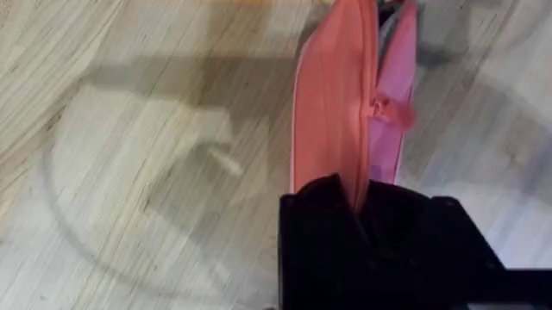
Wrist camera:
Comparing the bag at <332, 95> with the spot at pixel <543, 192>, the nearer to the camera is the bag at <332, 95>.
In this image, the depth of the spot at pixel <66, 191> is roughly 23.1 cm.
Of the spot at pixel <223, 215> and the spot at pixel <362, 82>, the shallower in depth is the spot at pixel <362, 82>.
